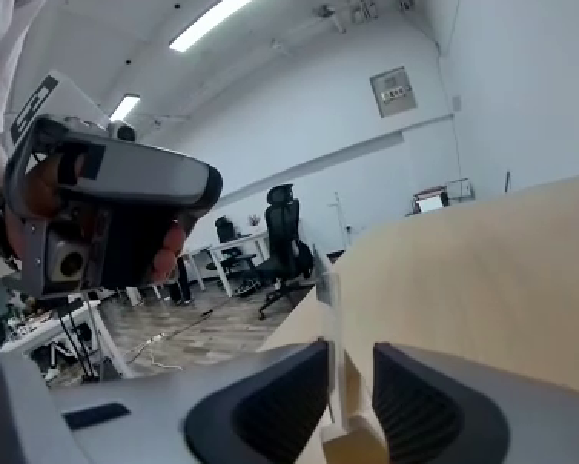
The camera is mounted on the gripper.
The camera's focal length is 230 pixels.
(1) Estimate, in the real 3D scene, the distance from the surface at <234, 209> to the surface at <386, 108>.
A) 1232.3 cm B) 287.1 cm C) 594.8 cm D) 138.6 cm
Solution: B)
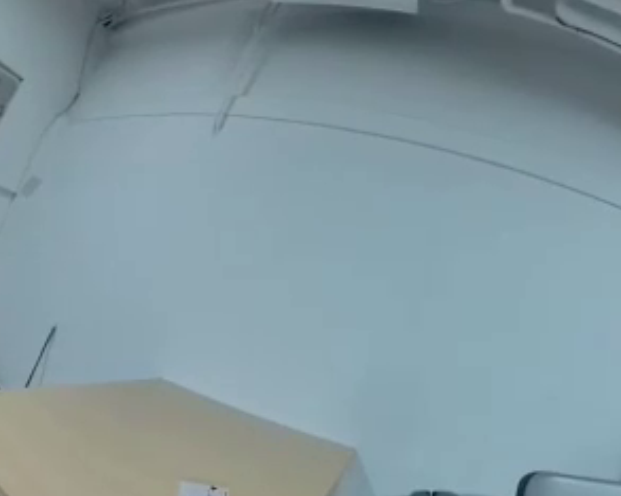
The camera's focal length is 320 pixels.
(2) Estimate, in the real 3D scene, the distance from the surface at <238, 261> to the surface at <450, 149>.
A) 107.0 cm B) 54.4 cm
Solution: A)
